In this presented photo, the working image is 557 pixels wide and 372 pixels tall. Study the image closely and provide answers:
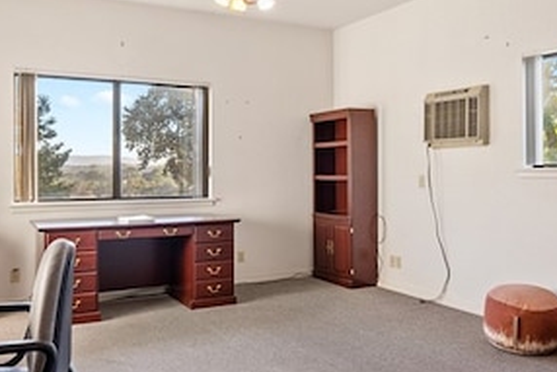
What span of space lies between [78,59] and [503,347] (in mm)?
4266

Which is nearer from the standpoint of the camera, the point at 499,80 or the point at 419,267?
the point at 499,80

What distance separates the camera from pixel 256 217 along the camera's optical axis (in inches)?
239

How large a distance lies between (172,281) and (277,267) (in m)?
1.21

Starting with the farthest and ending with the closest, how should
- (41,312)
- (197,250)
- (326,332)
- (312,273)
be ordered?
(312,273) > (197,250) > (326,332) > (41,312)

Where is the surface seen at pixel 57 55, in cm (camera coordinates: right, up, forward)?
(-196, 115, 517)

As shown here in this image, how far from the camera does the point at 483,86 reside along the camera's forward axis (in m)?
4.53

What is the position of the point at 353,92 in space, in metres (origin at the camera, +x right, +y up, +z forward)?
(0.83, 1.02, 6.21)

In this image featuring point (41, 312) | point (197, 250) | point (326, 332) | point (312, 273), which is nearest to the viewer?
point (41, 312)

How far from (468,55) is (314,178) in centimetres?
227

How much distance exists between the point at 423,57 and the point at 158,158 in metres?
2.75

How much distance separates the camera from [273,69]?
617cm

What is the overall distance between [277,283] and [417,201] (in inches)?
68.1

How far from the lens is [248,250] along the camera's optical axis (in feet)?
19.8

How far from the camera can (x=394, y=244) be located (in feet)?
18.3

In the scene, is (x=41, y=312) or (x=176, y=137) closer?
(x=41, y=312)

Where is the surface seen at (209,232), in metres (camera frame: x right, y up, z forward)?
(-0.60, -0.42, 5.01)

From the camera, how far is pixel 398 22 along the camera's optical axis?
552cm

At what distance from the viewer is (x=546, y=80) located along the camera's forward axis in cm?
423

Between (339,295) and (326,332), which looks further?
(339,295)

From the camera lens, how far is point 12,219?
4981 mm

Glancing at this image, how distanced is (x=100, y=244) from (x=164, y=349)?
1.71 metres

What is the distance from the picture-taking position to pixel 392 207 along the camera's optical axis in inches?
221
